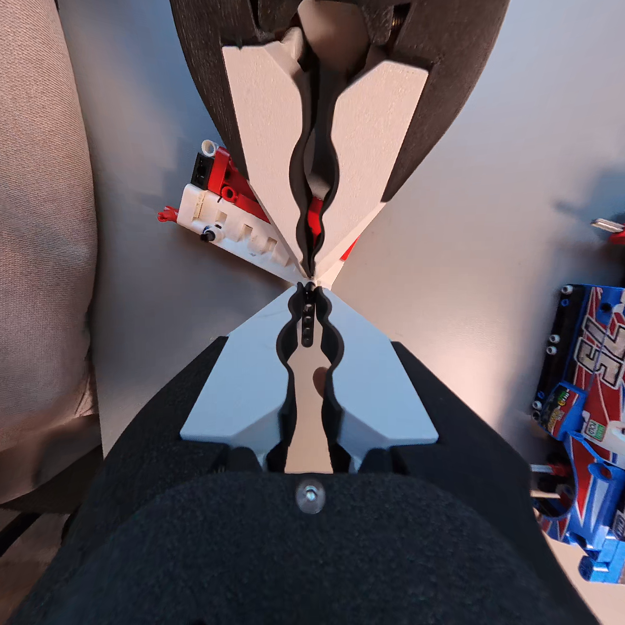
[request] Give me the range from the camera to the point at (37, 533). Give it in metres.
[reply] 1.160
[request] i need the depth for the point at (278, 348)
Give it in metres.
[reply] 0.091
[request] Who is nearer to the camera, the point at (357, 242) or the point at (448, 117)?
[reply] point at (448, 117)
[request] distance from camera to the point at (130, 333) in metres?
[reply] 0.179
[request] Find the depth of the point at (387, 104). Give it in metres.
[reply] 0.081
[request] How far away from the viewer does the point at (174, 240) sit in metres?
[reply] 0.165
